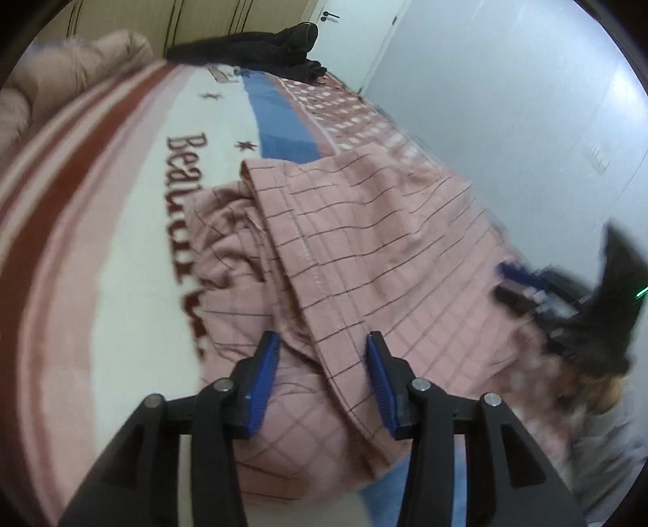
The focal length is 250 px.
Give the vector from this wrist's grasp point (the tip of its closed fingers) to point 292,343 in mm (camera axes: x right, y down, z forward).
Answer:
(-13, -3, -22)

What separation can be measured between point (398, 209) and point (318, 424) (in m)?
0.13

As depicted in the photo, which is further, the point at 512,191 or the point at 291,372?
the point at 512,191

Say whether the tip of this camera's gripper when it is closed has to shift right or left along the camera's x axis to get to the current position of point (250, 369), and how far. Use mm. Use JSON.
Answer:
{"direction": "left", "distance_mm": 26}

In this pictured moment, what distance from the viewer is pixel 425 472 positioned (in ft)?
0.13

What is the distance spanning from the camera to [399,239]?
5.70 inches

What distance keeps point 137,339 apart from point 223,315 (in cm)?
6.0

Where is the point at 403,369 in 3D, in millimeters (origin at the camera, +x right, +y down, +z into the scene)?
(31, 36, 85)

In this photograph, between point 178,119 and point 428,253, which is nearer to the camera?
point 428,253

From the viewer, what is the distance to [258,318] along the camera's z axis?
0.385ft

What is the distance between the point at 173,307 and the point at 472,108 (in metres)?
2.02

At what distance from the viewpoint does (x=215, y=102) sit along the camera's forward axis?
326 millimetres

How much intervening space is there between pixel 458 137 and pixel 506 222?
0.73 m

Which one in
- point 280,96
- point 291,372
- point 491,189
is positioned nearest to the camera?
point 291,372

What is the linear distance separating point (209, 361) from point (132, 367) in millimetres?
49

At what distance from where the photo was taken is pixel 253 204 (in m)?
0.13

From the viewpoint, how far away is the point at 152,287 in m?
0.13

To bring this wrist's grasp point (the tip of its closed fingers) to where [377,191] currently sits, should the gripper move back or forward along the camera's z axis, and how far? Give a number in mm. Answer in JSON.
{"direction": "forward", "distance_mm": 26}

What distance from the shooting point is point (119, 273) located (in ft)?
0.42

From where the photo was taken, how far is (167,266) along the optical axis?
0.477ft

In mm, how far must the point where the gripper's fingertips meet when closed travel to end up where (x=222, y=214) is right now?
89

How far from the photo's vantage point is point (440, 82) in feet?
4.59

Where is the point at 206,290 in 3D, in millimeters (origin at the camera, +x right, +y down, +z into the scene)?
(-65, 10, 130)

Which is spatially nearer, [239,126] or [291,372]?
[291,372]

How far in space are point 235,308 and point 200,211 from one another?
0.07 metres

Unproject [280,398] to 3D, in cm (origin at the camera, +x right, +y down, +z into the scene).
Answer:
(-1.8, 5.4, 9.6)

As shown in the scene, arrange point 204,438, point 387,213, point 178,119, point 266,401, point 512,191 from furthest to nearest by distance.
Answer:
point 512,191
point 178,119
point 387,213
point 266,401
point 204,438
